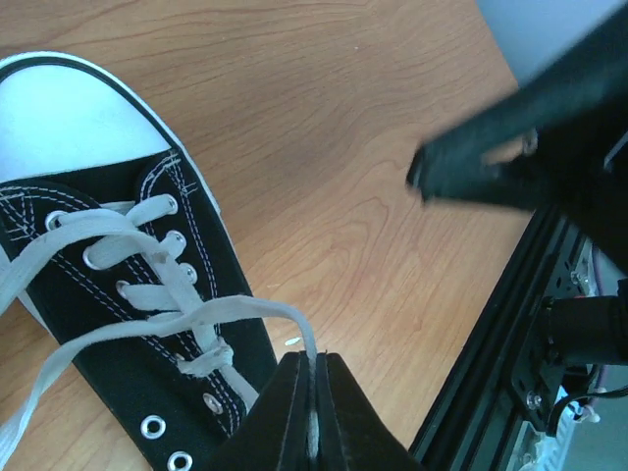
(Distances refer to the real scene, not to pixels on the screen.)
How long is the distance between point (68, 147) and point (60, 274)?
0.05m

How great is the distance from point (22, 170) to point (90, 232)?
0.110 feet

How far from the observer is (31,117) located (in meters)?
0.14

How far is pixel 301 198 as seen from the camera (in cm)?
25.3

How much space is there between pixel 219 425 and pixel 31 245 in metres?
0.10

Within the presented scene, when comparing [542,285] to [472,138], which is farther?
[542,285]

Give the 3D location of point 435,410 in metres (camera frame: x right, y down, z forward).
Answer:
(0.093, 0.129, 0.285)

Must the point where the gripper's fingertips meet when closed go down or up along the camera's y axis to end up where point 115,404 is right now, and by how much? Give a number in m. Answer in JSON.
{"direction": "down", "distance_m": 0.029}

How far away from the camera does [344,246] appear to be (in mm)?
266

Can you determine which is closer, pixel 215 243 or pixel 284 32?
pixel 215 243

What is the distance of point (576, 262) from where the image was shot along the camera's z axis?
45.2 cm

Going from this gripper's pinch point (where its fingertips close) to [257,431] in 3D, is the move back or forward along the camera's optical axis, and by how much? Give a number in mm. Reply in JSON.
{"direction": "back", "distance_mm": 36}

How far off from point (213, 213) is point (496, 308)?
289 millimetres

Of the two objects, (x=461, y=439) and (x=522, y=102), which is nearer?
(x=522, y=102)

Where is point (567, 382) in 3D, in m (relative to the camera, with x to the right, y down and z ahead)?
(0.269, 0.151, 0.397)

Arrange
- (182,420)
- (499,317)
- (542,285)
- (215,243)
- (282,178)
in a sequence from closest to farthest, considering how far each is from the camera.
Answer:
1. (182,420)
2. (215,243)
3. (282,178)
4. (499,317)
5. (542,285)

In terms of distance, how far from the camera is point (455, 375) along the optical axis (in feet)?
1.00

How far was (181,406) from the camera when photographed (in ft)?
0.49

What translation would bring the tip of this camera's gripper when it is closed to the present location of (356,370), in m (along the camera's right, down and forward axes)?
(0.029, 0.052, 0.153)

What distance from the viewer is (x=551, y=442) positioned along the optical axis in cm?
35.7

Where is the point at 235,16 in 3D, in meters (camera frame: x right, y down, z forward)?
(-0.050, -0.148, 0.254)

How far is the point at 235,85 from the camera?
242mm

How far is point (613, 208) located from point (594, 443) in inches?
16.20

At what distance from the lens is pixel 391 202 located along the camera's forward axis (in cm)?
30.3

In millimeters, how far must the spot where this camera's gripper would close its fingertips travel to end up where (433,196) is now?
56

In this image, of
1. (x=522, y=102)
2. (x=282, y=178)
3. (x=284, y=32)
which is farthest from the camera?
(x=284, y=32)

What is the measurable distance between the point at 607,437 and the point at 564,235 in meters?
0.23
